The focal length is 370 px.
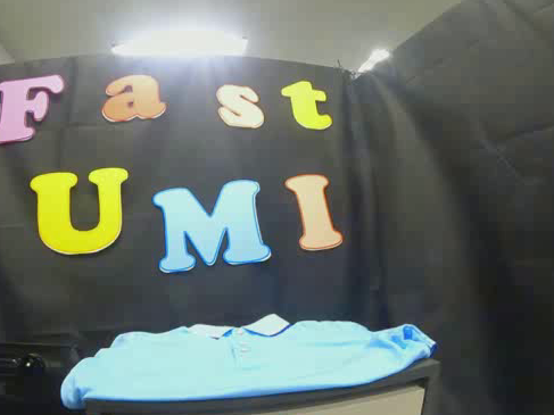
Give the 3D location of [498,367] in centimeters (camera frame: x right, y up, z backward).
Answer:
(65.8, -45.5, -81.9)

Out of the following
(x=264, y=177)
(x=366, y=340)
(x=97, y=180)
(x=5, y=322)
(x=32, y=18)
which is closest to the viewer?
(x=366, y=340)

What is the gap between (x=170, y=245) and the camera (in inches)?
45.21

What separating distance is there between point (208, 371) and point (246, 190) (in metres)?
0.927

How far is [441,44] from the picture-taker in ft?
3.617

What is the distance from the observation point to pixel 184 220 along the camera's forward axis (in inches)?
46.60

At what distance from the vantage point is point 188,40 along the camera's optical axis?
9.618 feet

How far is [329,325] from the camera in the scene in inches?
21.95

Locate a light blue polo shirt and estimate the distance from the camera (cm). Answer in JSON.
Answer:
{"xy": [245, 358], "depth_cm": 41.6}

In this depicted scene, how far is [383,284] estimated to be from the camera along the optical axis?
1.223 metres

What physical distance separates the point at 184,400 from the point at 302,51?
363.4 centimetres

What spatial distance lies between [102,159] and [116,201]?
187mm

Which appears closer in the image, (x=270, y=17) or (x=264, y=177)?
(x=264, y=177)

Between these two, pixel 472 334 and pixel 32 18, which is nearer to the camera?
pixel 472 334

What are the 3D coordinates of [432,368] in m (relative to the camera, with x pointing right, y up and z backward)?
(0.198, -0.205, -0.380)

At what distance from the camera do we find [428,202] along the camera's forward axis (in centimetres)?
113.3

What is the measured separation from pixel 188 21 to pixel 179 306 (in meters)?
2.729

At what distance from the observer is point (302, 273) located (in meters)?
1.212
